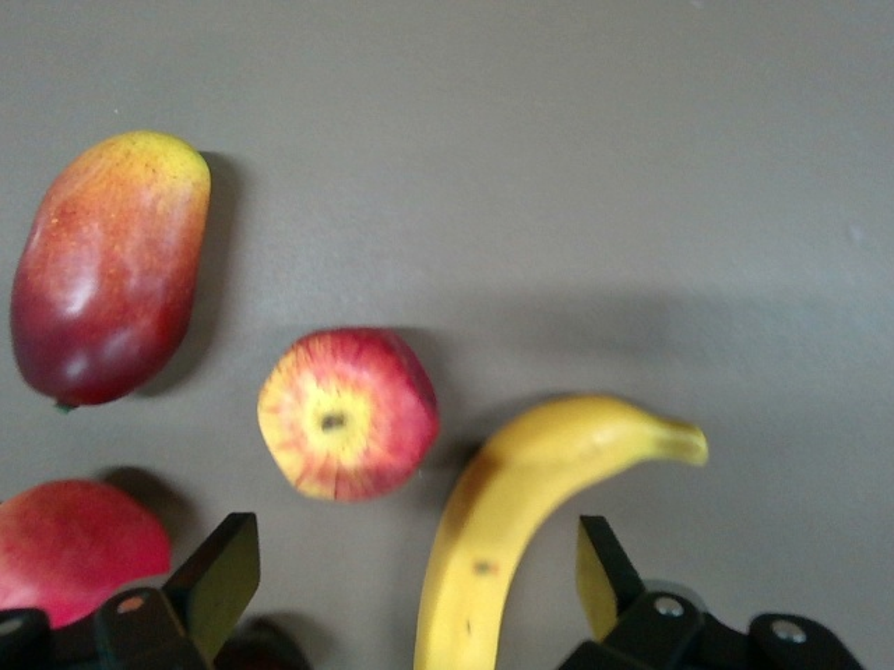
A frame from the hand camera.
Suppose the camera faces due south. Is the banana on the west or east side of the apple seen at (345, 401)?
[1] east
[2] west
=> 2
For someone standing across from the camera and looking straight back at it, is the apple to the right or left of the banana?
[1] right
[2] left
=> 1
